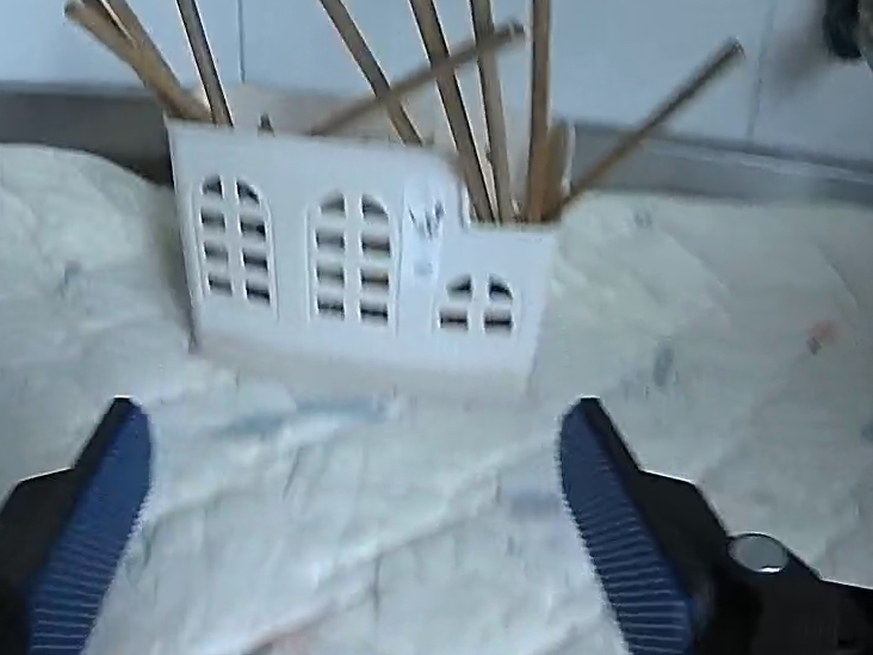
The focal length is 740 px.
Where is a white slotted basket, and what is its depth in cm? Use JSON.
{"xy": [335, 259], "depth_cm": 35.3}
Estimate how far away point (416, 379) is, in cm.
37.6
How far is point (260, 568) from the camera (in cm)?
28.1
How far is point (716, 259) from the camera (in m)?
0.412
